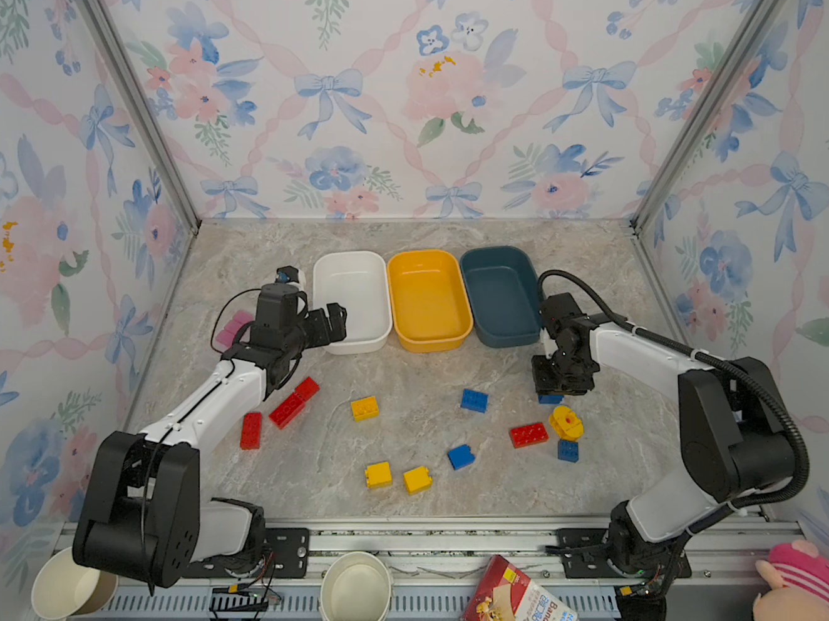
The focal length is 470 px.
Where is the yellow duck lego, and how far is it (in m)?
(563, 420), 0.873 m
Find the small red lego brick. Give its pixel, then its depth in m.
(251, 438), 0.874 m
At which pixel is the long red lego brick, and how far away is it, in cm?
(308, 388), 93.6 cm
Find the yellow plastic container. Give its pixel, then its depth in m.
(432, 314), 1.038 m
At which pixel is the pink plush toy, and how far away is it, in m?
(798, 581), 0.679 m
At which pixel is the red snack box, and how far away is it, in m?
(504, 591), 0.692 m
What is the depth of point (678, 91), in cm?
99.0
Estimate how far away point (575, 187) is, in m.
1.189
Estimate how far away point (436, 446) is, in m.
0.867
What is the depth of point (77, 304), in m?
0.790
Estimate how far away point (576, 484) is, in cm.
82.8
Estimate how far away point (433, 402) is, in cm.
92.0
